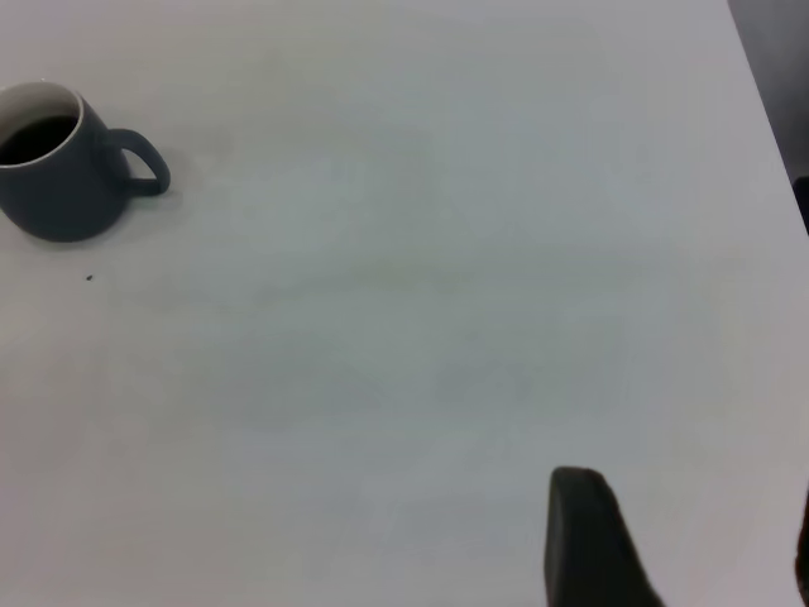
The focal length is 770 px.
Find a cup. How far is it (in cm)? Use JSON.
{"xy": [68, 183], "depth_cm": 53.5}
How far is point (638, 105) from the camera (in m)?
0.628
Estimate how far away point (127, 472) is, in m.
0.487
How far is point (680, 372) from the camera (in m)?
0.509
